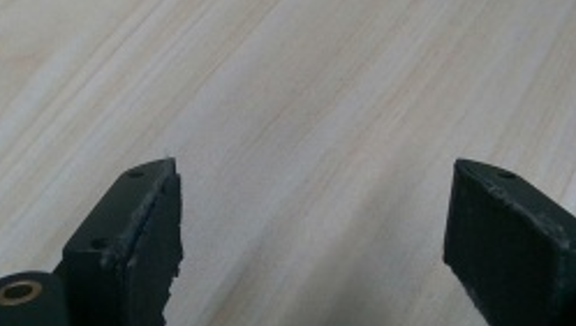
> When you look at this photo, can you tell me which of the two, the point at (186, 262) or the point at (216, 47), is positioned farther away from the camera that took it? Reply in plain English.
Between the point at (186, 262) and the point at (216, 47), the one lying at greater depth is the point at (216, 47).
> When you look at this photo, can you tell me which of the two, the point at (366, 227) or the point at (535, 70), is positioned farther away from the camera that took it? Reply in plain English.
Between the point at (366, 227) and the point at (535, 70), the one lying at greater depth is the point at (535, 70).
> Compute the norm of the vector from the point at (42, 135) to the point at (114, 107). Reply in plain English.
distance from the point at (42, 135) to the point at (114, 107) is roughly 0.022 m
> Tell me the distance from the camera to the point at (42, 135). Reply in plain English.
The camera is separated from the point at (42, 135) by 0.147 m.
